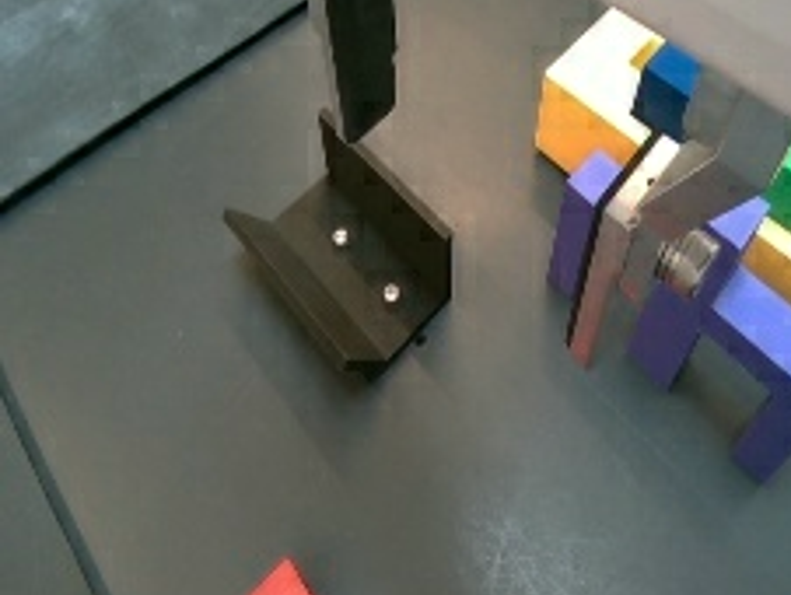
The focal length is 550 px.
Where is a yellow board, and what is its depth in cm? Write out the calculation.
Pixel: (589, 89)
Endpoints: (543, 85), (633, 98)
Apparent span = √((633 - 543)² + (98 - 85)²) = 91 px
Physical span ≈ 6.0 cm
Depth = focal length × physical span / apparent span = 550 × 6.0 / 91 = 36.3 cm
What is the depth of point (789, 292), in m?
0.315
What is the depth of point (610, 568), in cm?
28.6
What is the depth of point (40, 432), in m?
0.316
